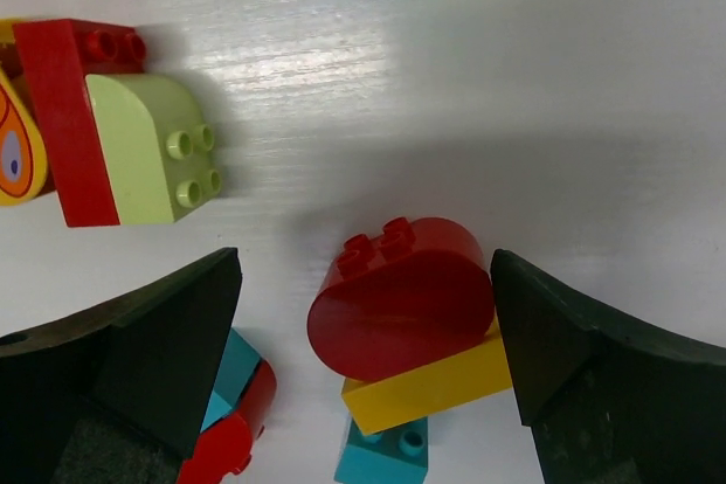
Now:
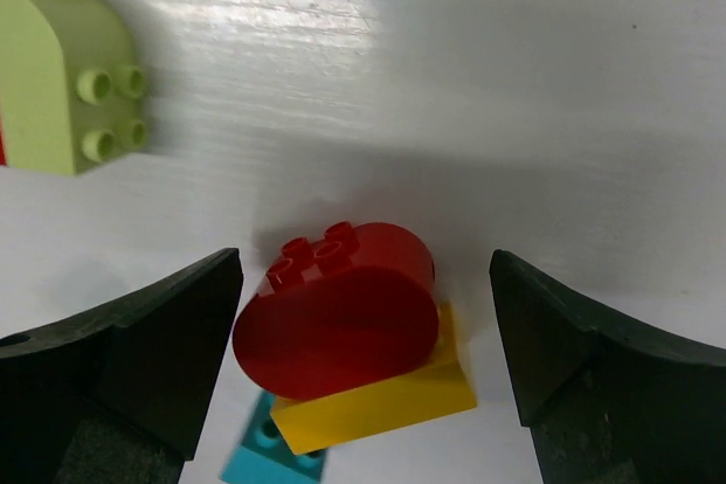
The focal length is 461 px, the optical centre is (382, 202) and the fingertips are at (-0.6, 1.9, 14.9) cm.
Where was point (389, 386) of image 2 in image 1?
[453, 362]
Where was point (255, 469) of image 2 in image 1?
[362, 463]
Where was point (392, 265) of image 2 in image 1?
[448, 248]
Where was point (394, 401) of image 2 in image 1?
[459, 376]
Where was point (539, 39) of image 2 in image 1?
[541, 27]
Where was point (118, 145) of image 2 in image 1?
[202, 192]
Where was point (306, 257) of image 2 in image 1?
[369, 250]
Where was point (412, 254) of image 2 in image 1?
[464, 239]
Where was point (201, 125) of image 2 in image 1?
[267, 163]
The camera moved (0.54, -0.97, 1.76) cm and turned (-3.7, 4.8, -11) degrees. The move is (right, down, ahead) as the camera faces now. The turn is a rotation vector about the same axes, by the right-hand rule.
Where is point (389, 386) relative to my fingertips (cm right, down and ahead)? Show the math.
In image 1: (453, 362)
Lens distortion: small
Without the rotation = (453, 362) rotated by (3.7, -4.8, 11) degrees = (385, 335)
Parallax in y = 335 - 386 = -51 px
Pixels from centre = 335 - 202 = 133 px
Depth = (focal length · move down - pixels from centre · move ahead) / parallax = (461 · (-0.97) - 133 · 1.76) / (-51) = (-447.17 - 234.08) / (-51) = -681.25 / (-51) = 13.4 cm
Right of the camera = (x - centre x) · depth / focal length = (389 - 382) · 13.4 / 461 = 0.2 cm
Down from the camera = (y - centre y) · depth / focal length = (386 - 202) · 13.4 / 461 = 5.3 cm
From the fingertips = (right, down, depth) - fingertips = (0.2, 5.3, 13.4) - (-0.6, 1.9, 14.9) = (0.8, 3.4, -1.5) cm
If I closed now, would that point be between the fingertips? maybe
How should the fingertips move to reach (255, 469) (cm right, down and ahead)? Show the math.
In image 1: (362, 463)
Lens distortion: small
Without the rotation = (362, 463) rotated by (3.7, -4.8, 11) degrees = (279, 416)
Parallax in y = 416 - 469 = -53 px
Pixels from centre = 416 - 202 = 214 px
Depth = (focal length · move down - pixels from centre · move ahead) / parallax = (461 · (-0.97) - 214 · 1.76) / (-53) = (-447.17 - 376.64) / (-53) = -823.81 / (-53) = 15.5 cm
Right of the camera = (x - centre x) · depth / focal length = (255 - 382) · 15.5 / 461 = -4.3 cm
Down from the camera = (y - centre y) · depth / focal length = (469 - 202) · 15.5 / 461 = 9.0 cm
From the fingertips = (right, down, depth) - fingertips = (-4.3, 9.0, 15.5) - (-0.6, 1.9, 14.9) = (-3.7, 7.1, 0.6) cm
If I closed now, would that point be between the fingertips? no
